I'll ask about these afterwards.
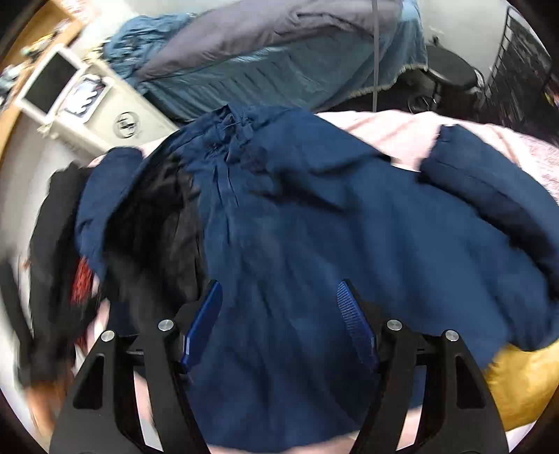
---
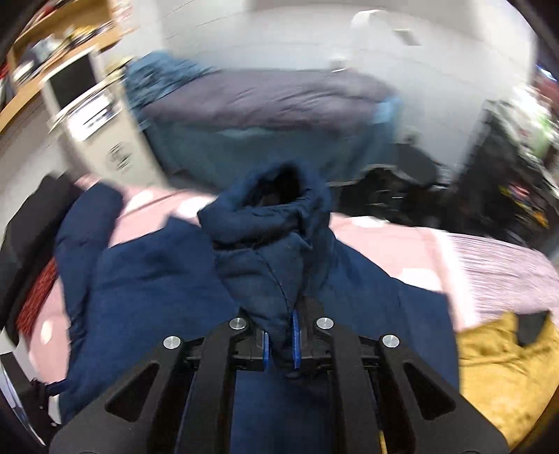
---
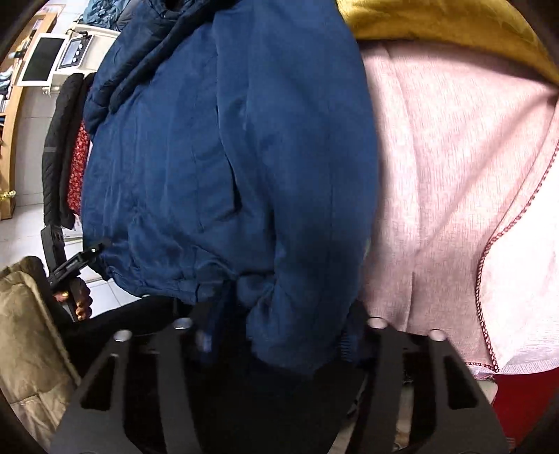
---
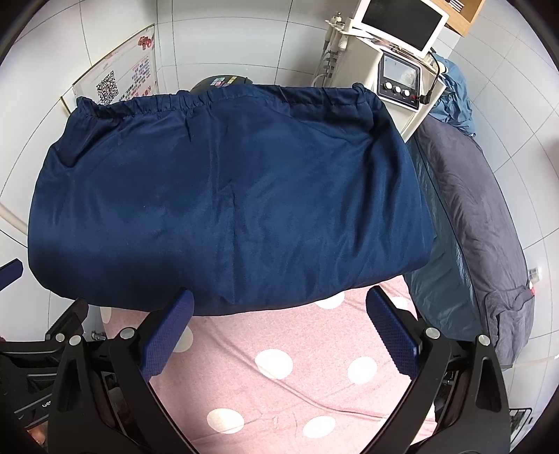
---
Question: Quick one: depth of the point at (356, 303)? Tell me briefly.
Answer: Maybe 43.4 cm.

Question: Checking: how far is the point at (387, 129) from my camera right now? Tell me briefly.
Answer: It's about 23.4 cm away.

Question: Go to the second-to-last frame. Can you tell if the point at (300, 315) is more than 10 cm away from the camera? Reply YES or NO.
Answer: NO

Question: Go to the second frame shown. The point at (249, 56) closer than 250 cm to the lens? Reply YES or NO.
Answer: YES

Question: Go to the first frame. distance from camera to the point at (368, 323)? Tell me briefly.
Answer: 7.4 cm.

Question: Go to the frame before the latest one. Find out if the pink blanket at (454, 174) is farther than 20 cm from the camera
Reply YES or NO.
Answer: NO

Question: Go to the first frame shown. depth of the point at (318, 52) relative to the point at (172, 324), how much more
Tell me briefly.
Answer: Just about 46.6 cm.

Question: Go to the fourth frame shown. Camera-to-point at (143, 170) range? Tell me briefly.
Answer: About 20.6 cm.

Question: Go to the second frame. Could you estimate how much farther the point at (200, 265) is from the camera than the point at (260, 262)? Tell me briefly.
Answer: The gap is 26.0 cm.

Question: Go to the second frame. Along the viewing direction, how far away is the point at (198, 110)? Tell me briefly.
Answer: Approximately 86.4 cm.

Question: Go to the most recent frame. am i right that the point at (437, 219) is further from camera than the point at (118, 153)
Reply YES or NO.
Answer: YES

